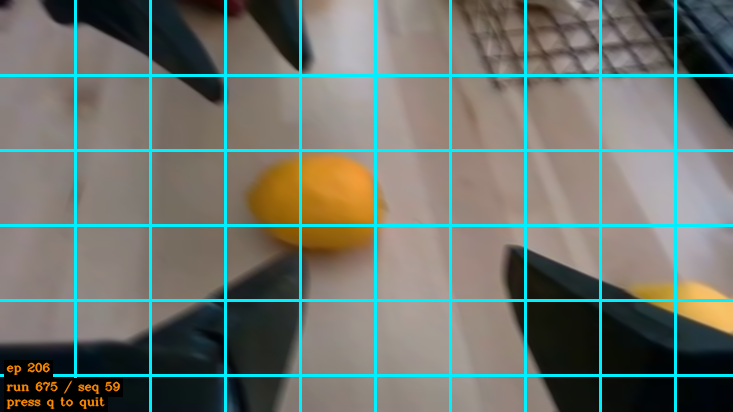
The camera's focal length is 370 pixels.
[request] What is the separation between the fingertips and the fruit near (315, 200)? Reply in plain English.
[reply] The fruit near (315, 200) is 9.7 centimetres away.
